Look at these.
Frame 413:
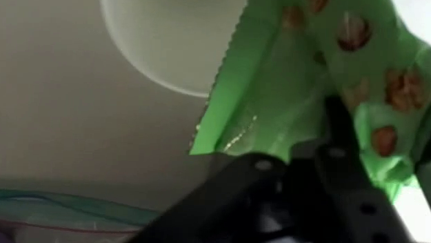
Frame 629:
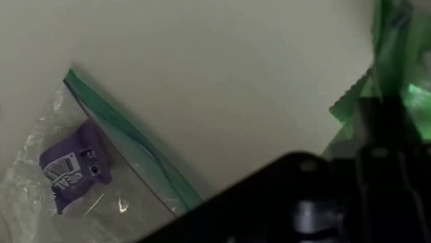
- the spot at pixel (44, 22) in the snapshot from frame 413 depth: 13 inches
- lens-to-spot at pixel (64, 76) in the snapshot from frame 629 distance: 15 inches
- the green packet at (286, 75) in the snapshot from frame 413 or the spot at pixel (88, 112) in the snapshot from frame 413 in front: the green packet at (286, 75) in the snapshot from frame 413
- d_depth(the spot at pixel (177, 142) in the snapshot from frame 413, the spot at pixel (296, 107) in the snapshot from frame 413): 8 inches
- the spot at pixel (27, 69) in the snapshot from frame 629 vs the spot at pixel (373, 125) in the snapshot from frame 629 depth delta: 10 inches
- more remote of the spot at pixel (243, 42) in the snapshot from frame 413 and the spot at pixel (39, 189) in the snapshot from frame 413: the spot at pixel (39, 189) in the snapshot from frame 413
